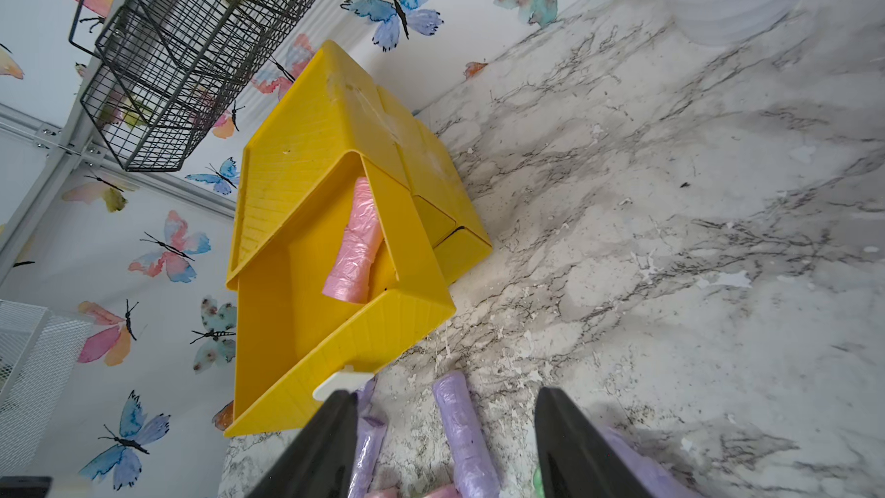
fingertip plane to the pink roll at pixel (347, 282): 0.159 metres
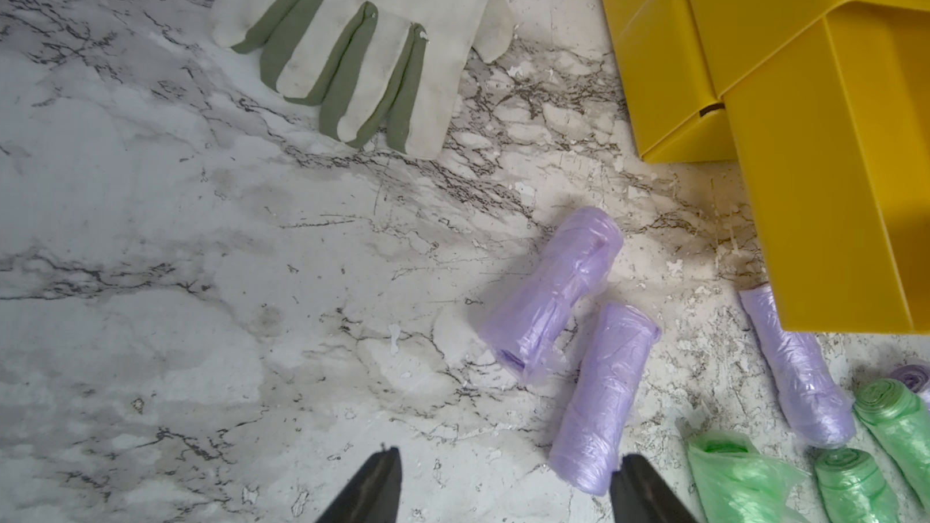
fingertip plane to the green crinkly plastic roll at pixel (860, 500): 0.091 metres
